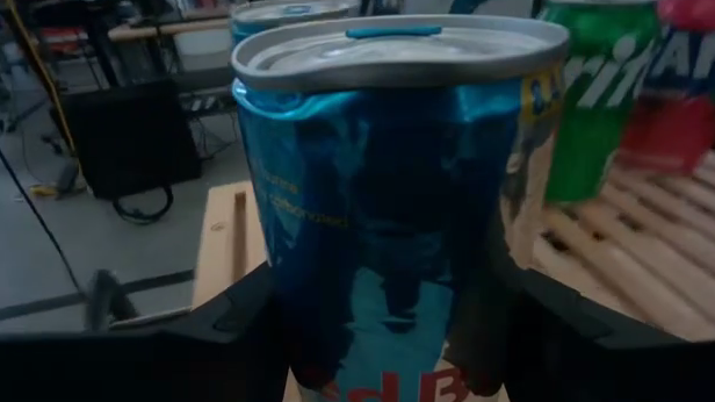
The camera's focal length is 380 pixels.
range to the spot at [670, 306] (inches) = 7.2
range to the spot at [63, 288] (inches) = 65.2
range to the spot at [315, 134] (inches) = 2.1
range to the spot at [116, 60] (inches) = 108.7
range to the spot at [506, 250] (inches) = 2.5
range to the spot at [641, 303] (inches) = 7.3
